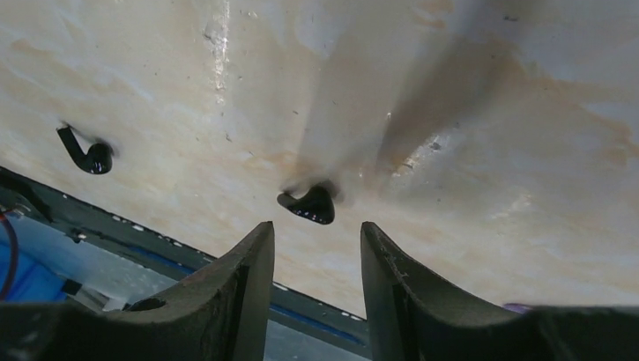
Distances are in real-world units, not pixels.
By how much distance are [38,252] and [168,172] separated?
0.54 meters

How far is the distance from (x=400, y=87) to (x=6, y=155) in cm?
30.6

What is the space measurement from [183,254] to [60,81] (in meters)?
0.20

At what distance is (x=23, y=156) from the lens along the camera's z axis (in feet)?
0.88

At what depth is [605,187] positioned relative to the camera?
110 millimetres

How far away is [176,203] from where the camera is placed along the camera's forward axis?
0.24 metres

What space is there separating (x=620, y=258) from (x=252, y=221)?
17.3 cm

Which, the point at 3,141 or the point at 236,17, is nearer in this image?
the point at 236,17

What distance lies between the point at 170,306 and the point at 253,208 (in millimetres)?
142

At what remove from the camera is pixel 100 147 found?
20.2 cm

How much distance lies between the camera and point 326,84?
0.376 ft

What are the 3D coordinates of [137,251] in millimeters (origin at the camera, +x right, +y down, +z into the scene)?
(-172, 67, 364)

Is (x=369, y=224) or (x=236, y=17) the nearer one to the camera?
(x=236, y=17)

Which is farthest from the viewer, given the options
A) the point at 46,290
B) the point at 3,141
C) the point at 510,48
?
the point at 46,290

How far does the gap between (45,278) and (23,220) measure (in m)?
0.34

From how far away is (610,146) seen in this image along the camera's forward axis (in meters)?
0.10

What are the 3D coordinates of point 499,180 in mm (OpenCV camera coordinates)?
(59, 0, 123)

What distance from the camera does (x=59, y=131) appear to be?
0.648ft

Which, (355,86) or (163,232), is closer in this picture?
(355,86)

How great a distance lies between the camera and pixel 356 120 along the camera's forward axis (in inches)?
4.85

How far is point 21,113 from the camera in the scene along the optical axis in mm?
208

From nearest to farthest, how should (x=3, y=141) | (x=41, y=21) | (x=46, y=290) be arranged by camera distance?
(x=41, y=21), (x=3, y=141), (x=46, y=290)

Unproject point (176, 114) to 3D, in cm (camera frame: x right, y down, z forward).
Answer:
(-5.8, -2.7, 15.6)
